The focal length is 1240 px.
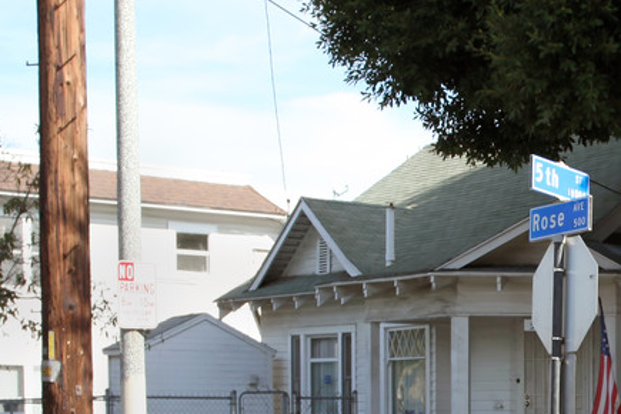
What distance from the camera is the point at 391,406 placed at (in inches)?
756

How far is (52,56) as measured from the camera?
10.3 m

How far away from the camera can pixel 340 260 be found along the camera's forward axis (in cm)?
2076

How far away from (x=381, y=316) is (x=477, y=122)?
5.82m

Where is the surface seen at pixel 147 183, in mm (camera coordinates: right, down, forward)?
(-3994, -553, 31161)

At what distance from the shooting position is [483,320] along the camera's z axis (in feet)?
60.8

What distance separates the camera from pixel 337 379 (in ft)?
67.6

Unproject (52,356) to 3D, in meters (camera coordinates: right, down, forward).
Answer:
(-2.03, 1.18, 9.87)

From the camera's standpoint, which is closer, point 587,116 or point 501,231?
point 587,116

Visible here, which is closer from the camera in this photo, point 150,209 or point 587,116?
point 587,116

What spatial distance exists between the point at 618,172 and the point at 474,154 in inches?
206

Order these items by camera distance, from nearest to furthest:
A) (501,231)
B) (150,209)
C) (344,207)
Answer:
(501,231) < (344,207) < (150,209)

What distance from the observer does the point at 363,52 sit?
44.6ft

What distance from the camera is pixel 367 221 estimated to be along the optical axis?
21939 millimetres

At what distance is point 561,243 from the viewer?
9.09 metres

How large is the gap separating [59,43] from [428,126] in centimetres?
516

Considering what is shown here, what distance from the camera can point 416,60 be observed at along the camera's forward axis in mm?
13066

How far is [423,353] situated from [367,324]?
55.0 inches

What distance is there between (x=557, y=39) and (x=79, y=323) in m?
4.87

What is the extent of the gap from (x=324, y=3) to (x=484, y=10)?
2270 mm

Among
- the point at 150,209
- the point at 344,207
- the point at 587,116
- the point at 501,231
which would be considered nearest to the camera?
the point at 587,116

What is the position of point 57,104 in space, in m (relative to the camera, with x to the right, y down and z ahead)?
(-2.01, -0.80, 10.23)
